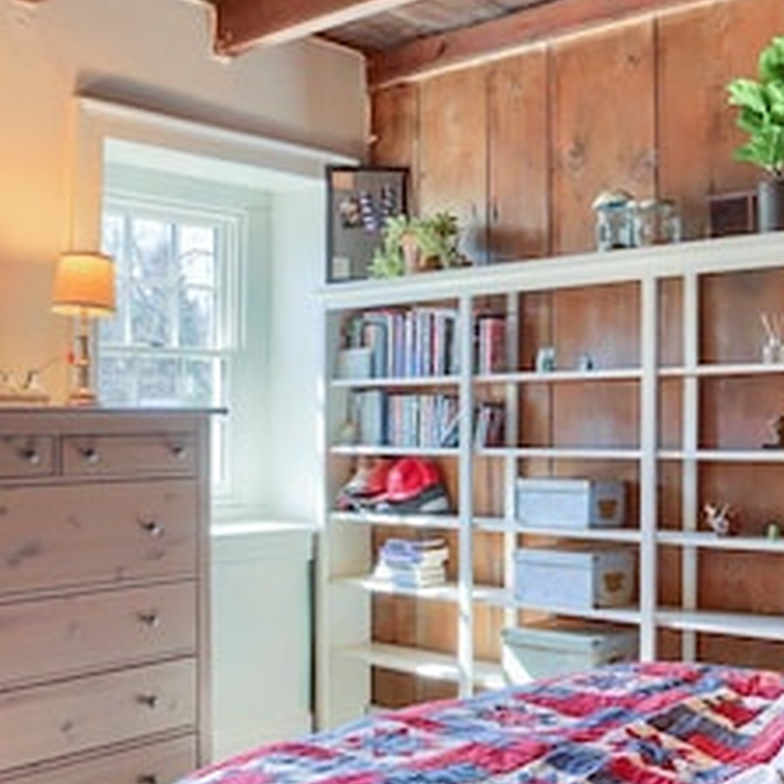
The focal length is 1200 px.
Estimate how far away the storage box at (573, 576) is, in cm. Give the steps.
Edge pixels: (511, 580), (635, 581)
Actual size ≈ 38.0 cm
Size in the image = √((635 − 511)² + (581 − 580)²) = 124 px
Depth = focal length × actual size ÷ size in the image = 1200 × 38.0 ÷ 124 = 367.7 cm
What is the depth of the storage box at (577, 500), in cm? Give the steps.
Edge pixels: (513, 504), (628, 504)
Actual size ≈ 35.9 cm
Size in the image = 628 − 513 = 115 px
Depth = focal length × actual size ÷ size in the image = 1200 × 35.9 ÷ 115 = 374.6 cm
